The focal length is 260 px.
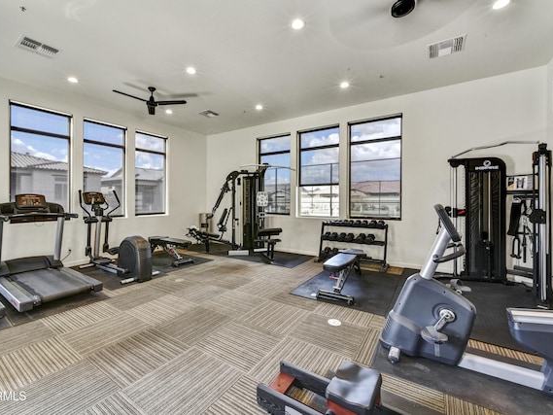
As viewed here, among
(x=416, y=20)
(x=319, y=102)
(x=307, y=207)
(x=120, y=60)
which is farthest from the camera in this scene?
(x=307, y=207)

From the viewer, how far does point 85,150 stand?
17.4ft

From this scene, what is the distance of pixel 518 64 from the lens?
13.2 ft

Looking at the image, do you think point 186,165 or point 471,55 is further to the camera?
point 186,165

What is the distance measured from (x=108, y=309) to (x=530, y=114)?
6.76 meters

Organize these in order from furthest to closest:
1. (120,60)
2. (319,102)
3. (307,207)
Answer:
(307,207)
(319,102)
(120,60)

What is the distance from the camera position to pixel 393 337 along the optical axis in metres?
2.30

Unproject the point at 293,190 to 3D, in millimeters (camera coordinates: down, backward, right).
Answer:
(-449, -6555, 406)

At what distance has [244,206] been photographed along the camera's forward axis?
6076mm

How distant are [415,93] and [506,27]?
1870 mm

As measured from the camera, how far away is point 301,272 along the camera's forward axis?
15.8ft

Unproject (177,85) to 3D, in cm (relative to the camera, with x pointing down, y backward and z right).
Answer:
(-222, -456, -180)

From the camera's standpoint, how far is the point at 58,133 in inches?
194

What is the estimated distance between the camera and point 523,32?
10.7ft

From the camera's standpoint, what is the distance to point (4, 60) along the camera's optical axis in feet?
12.0

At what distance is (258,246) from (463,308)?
4.63m

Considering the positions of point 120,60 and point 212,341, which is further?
point 120,60

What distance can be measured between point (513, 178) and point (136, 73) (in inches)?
245

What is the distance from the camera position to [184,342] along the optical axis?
7.96ft

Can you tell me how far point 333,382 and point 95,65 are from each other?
5.08m

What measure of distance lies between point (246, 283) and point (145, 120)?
4.89 meters

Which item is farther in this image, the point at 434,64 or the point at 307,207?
the point at 307,207

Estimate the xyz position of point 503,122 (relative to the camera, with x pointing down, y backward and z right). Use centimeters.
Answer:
(-140, -437, 374)
